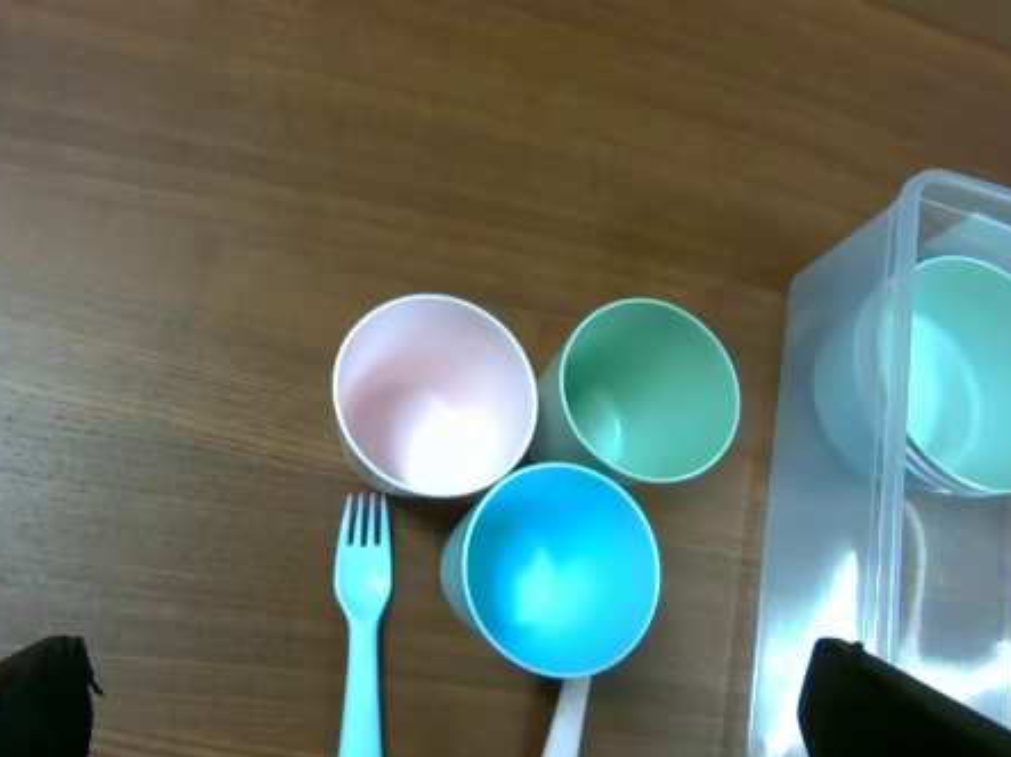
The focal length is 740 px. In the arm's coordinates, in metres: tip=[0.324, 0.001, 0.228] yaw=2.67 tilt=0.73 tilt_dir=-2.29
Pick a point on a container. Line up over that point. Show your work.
Container: at (825, 502)
Going straight down, the gripper lands at: (329, 622)
Gap right in the image ≈ 0.221 m
Gap up in the image ≈ 0.054 m
Image right, in the arm's axes = (cos(yaw), sin(yaw)) = (cos(2.67), sin(2.67)) = (-0.891, 0.454)
Image up, in the arm's axes = (-sin(yaw), cos(yaw)) = (-0.454, -0.891)
Move = gap right × image right + gap up × image up = 0.221 × (-0.891, 0.454) + 0.054 × (-0.454, -0.891) = (-0.221, 0.052) m
New position = tip + move = (0.324, 0.001) + (-0.221, 0.052) = (0.103, 0.053) m
Distance to move = √((-0.221)² + 0.052²) = 0.227 m
Lined up already (within 0.02 m)? 0.227 ≥ 0.02, so no
